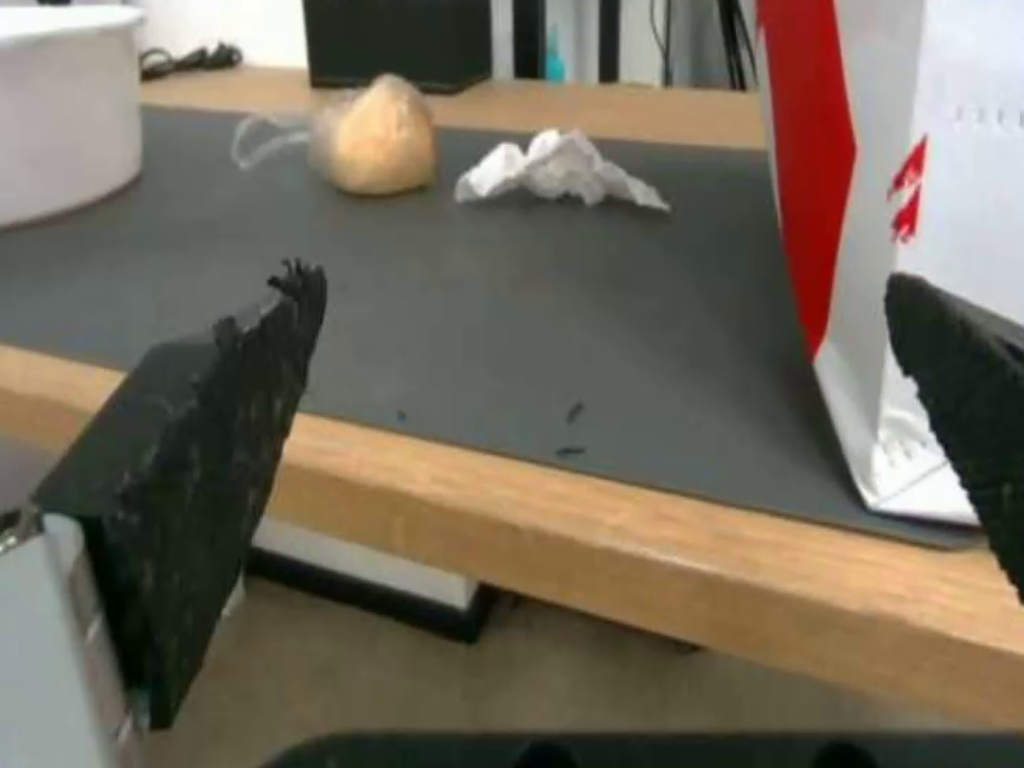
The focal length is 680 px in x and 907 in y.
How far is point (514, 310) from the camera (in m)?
0.339
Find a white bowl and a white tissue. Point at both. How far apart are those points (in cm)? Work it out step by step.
White bowl: pixel (11, 100), depth ≈ 41.3 cm
White tissue: pixel (564, 163), depth ≈ 44.5 cm
Gap across the image ≈ 33.9 cm
Depth gap = 44.5 - 41.3 = 3.2 cm
Total distance = √(gap across the image² + depth gap²) = √(33.9² + 3.2²) = 34.1 cm
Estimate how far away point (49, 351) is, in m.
0.324
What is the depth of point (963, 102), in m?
0.175
